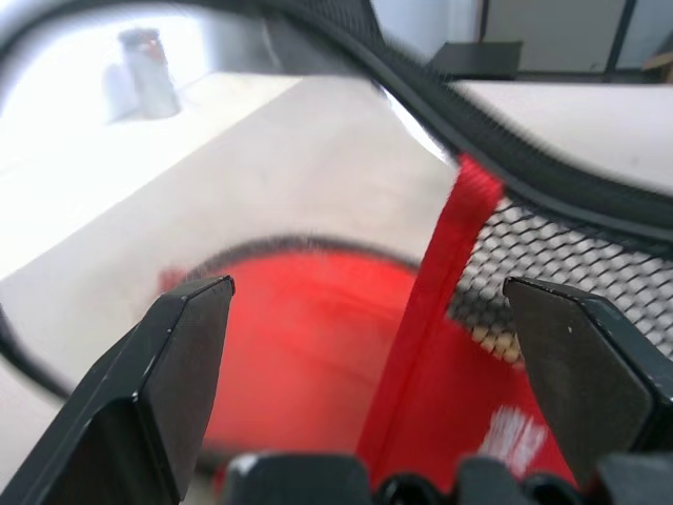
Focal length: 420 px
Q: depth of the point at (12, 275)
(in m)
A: ~0.31 meters
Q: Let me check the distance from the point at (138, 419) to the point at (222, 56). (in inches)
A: ~32 inches
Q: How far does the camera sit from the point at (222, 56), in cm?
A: ~74 centimeters
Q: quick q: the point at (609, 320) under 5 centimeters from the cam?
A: nope
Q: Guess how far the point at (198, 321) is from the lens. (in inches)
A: ~3 inches
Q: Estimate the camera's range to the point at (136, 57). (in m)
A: ~0.51 meters
